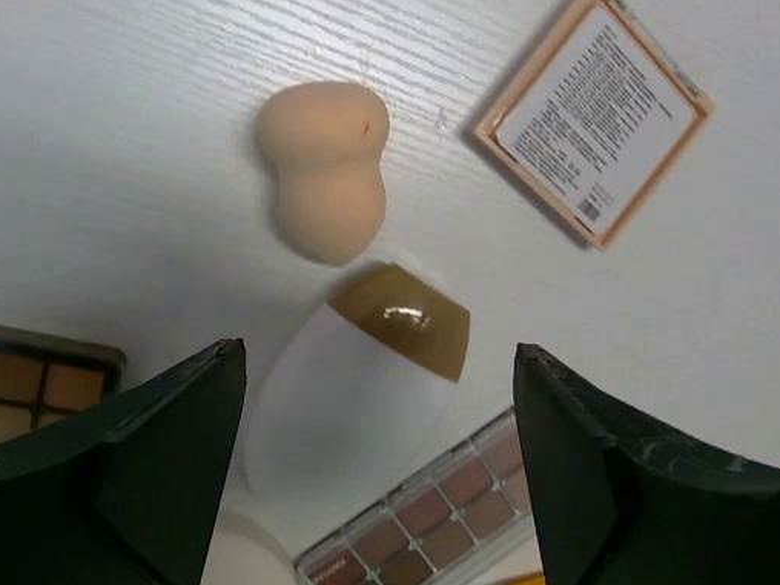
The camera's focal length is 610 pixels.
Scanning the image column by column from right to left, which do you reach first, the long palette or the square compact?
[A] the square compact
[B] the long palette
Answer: A
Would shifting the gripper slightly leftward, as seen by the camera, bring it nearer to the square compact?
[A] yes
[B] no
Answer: B
